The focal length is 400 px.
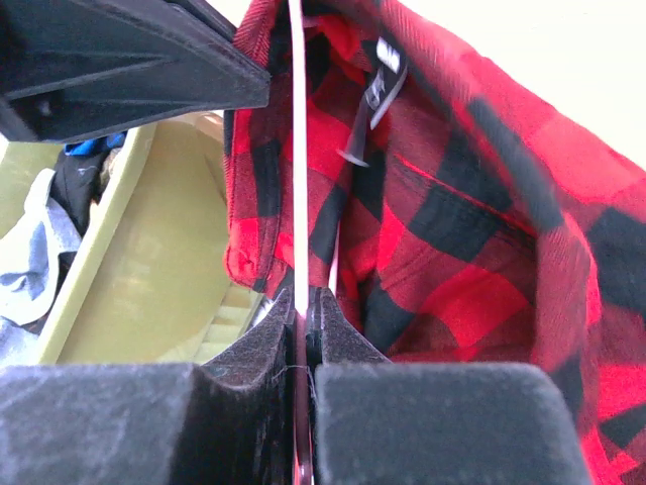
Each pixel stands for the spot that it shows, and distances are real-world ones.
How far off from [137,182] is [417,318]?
0.167m

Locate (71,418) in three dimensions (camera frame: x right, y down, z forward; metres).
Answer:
(-0.020, 0.014, 0.031)

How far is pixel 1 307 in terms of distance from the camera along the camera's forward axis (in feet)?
1.170

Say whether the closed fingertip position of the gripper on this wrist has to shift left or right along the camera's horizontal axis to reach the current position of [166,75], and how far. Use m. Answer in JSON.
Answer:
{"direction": "left", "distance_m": 0.045}

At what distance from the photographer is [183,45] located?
0.119 meters

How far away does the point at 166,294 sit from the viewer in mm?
263

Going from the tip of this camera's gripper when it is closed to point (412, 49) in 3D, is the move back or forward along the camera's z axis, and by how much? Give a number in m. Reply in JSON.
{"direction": "back", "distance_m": 0.021}

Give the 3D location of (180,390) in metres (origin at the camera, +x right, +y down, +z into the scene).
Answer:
(-0.012, 0.012, 0.033)

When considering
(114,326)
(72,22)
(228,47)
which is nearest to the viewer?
(72,22)

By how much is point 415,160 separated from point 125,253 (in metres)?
0.172

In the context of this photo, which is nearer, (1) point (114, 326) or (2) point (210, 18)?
(2) point (210, 18)

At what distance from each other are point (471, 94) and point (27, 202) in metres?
0.424

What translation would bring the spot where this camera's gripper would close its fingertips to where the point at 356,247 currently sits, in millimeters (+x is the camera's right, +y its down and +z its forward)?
(23, -17, 52)

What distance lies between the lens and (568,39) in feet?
0.810

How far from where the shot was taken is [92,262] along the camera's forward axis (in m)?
0.218

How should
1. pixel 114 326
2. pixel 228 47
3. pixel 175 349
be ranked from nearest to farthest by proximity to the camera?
pixel 228 47 → pixel 114 326 → pixel 175 349

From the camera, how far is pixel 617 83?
0.222m

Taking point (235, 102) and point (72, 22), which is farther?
point (235, 102)

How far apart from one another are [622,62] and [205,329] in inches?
12.62

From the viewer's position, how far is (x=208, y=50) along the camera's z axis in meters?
0.122

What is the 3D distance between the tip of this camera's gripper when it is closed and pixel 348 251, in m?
0.059

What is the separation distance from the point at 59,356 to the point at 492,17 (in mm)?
363

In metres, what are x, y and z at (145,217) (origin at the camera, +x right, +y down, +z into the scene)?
(-0.105, -0.016, 0.232)

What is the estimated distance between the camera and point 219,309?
0.306m

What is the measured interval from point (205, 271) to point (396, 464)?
266 mm

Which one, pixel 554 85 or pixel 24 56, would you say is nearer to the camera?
pixel 24 56

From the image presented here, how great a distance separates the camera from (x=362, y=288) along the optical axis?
213mm
